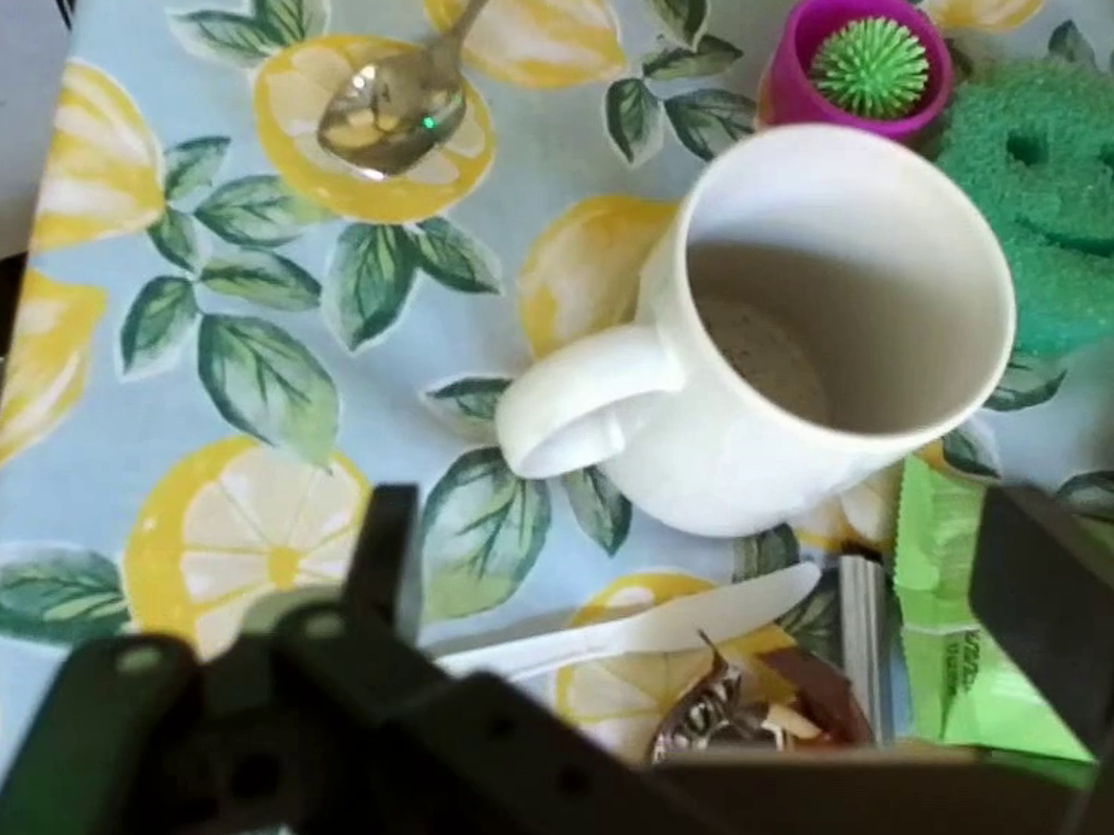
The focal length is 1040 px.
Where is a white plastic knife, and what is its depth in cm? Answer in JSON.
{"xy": [653, 629], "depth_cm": 29.8}
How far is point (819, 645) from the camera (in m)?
0.304
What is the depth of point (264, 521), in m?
0.294
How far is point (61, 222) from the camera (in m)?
0.314
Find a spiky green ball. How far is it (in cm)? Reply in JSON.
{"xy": [872, 66], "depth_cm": 34.7}
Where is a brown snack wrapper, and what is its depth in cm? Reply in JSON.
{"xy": [764, 713], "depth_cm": 28.2}
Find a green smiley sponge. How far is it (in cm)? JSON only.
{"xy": [1072, 223], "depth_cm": 33.4}
